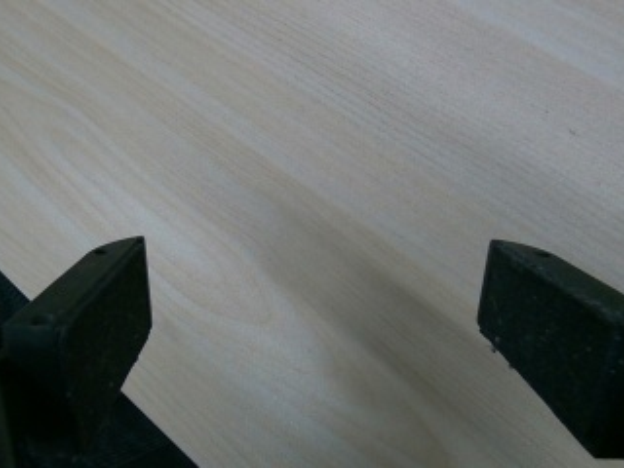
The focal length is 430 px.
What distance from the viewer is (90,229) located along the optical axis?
169mm

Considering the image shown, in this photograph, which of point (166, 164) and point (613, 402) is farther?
point (166, 164)

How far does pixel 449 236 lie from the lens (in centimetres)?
14.5

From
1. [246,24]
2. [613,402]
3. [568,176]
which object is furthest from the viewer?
[246,24]

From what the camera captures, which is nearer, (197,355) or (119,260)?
(119,260)

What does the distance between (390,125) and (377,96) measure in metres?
0.012

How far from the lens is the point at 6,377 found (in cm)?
6.0

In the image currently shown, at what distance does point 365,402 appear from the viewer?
14.6 cm

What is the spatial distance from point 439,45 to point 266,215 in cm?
8.4

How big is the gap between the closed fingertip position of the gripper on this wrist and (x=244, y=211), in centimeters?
5.4

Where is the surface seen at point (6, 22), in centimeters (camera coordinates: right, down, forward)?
(-14.2, -9.9, 18.5)

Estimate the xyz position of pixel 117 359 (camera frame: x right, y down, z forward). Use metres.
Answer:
(-0.038, 0.024, 0.079)

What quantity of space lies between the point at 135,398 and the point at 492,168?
0.155 meters

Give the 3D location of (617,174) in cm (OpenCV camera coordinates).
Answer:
(9.3, -1.8, 13.7)

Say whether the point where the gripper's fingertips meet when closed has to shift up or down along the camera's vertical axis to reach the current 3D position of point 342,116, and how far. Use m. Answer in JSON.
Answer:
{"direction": "up", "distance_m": 0.049}

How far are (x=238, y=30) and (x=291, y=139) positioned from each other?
0.050 meters

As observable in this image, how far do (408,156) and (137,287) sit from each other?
100 millimetres

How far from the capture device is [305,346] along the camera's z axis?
151 mm

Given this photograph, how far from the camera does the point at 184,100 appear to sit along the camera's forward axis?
0.166 m

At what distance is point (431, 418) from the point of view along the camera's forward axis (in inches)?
5.59

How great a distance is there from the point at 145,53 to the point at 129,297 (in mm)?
127

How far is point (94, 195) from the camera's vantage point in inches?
6.70

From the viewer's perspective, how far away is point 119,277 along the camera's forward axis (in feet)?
0.264

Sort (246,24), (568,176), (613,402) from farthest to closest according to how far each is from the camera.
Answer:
(246,24) → (568,176) → (613,402)

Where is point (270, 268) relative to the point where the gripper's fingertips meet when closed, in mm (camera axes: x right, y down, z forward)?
(-15, 6, 42)

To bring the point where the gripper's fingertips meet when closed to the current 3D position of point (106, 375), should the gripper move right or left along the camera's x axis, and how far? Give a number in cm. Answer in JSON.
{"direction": "left", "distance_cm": 3.7}
